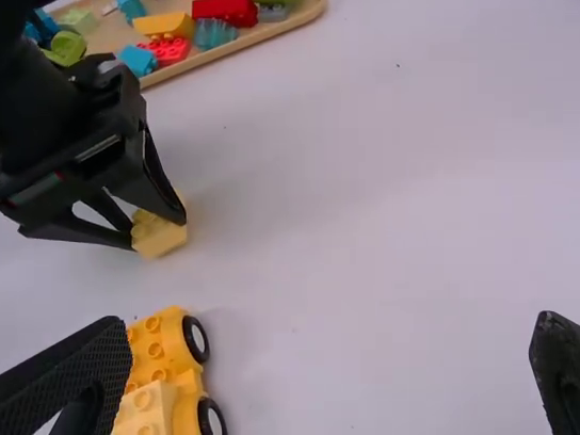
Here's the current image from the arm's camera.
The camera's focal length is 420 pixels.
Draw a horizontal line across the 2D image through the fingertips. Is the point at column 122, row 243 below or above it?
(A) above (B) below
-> (A)
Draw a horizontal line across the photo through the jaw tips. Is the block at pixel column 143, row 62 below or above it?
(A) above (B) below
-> (A)
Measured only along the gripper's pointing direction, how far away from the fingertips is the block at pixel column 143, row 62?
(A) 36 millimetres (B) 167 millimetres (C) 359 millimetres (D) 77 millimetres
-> (C)
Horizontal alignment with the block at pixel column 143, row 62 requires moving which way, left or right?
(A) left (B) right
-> (A)
